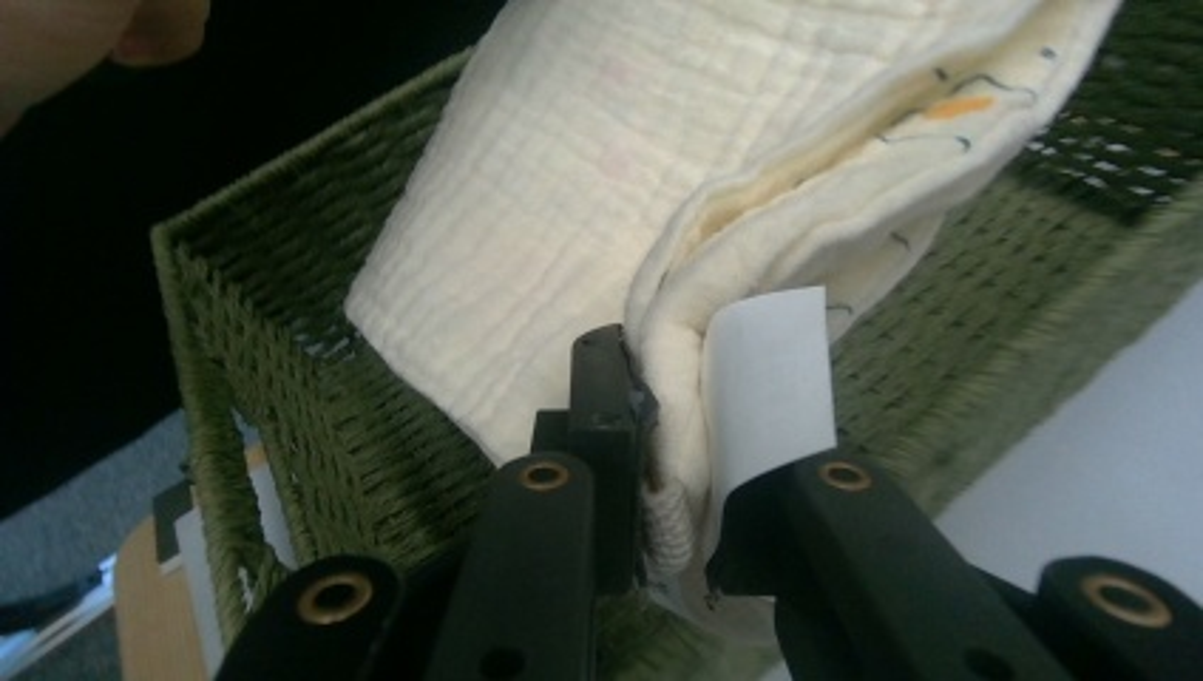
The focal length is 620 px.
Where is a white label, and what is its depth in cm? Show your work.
Pixel: (767, 384)
Opposite edges: (708, 411), (832, 408)
Span in the image = √((832 - 708)² + (411 - 408)²) = 124 px
Physical span ≈ 1.6 cm
Distance = focal length · physical span / span in the image = 620 · 1.6 / 124 = 8.0 cm
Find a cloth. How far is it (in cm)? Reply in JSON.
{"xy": [597, 183], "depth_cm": 15.2}
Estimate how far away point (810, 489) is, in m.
0.069
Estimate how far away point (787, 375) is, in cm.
8.1
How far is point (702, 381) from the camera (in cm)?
9.0
